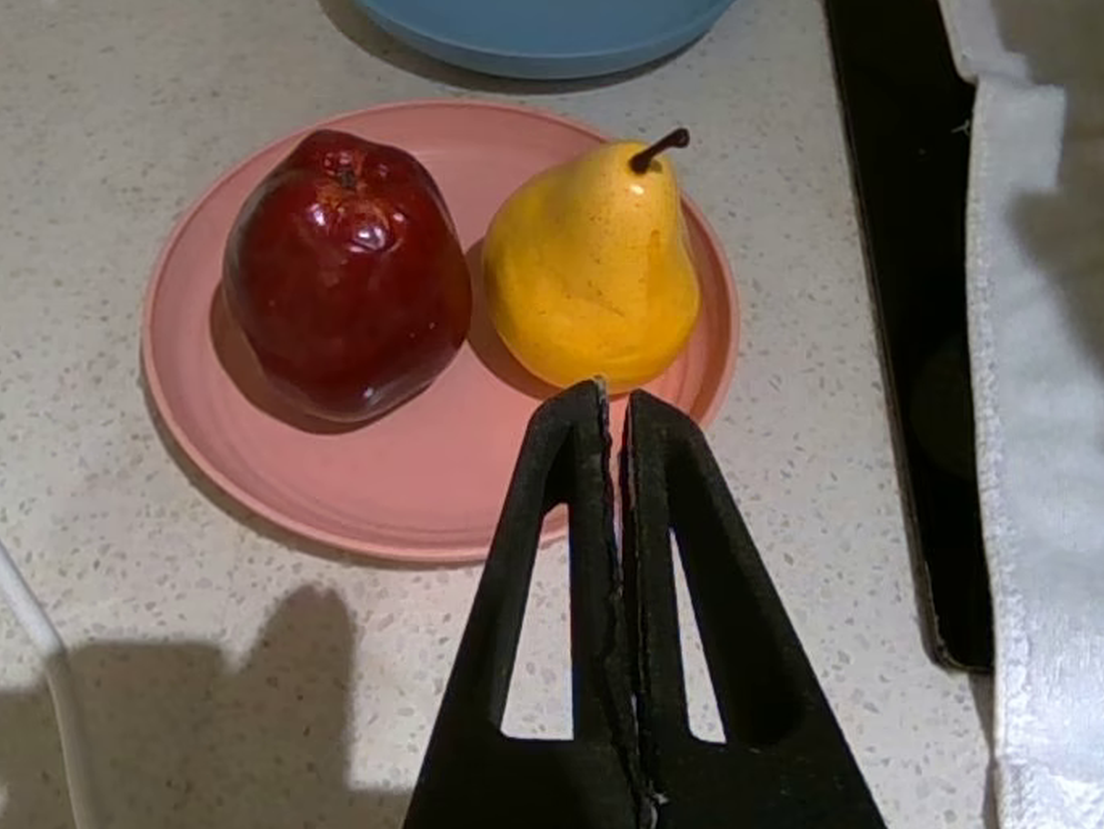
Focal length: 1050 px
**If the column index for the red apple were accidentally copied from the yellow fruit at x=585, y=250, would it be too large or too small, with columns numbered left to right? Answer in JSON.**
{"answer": "too large"}

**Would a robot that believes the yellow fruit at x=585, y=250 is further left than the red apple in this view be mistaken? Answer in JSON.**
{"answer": "yes"}

